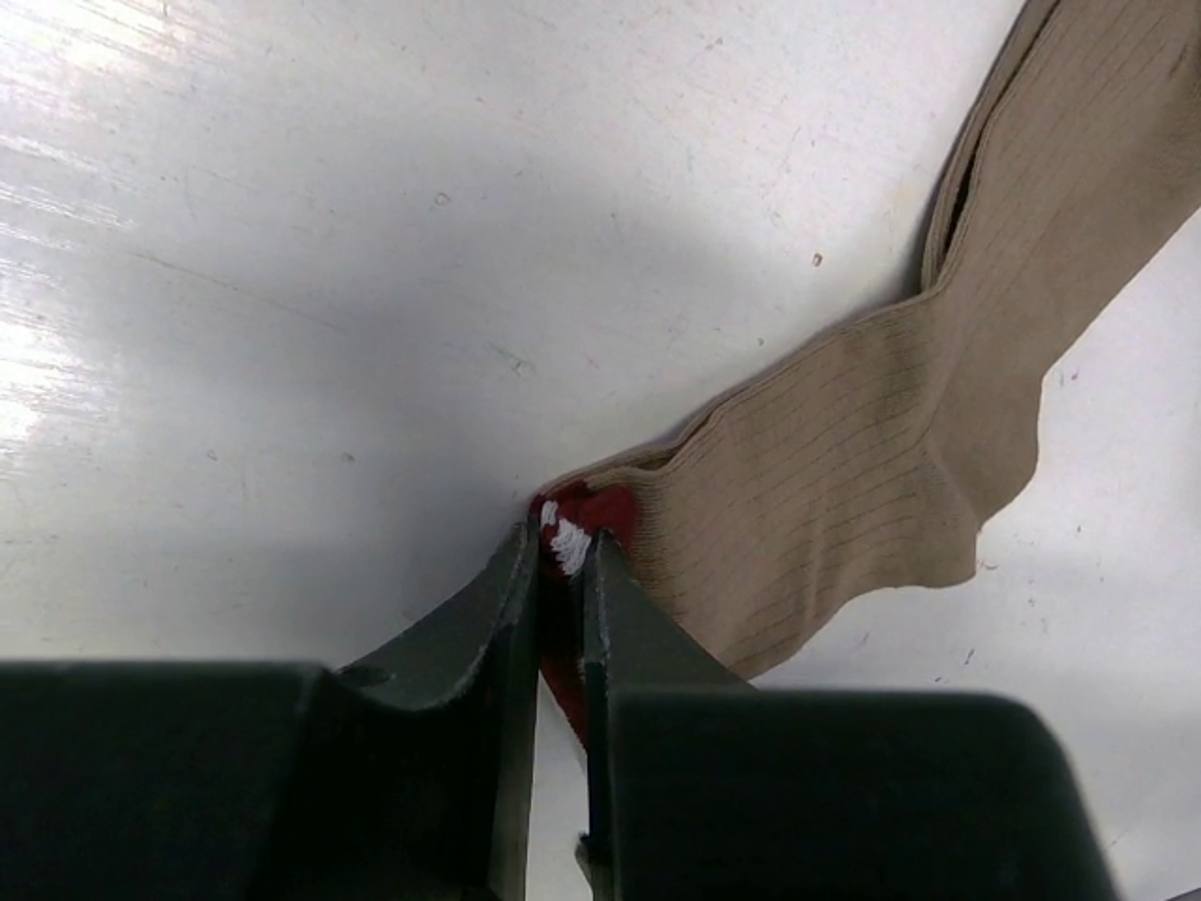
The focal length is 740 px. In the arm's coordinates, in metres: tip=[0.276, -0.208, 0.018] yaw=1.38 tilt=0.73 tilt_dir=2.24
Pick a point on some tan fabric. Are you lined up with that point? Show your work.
Tan fabric: pixel (845, 477)
Where the gripper would land if lowered vertically: (545, 523)
Gap right in the image ≈ 0.085 m
Gap up in the image ≈ -0.004 m
Image right, in the arm's axes = (cos(yaw), sin(yaw)) = (cos(1.38), sin(1.38)) = (0.190, 0.982)
Image up, in the arm's axes = (-sin(yaw), cos(yaw)) = (-0.982, 0.190)
Move = gap right · image right + gap up · image up = 0.085 · (0.190, 0.982) + (-0.004) · (-0.982, 0.190) = (0.020, 0.083) m
New position = tip + move = (0.276, -0.208) + (0.020, 0.083) = (0.296, -0.125) m
Length of the move = √(0.020² + 0.083²) = 0.085 m
Lined up (within 0.02 m)? 0.085 ≥ 0.02, so no
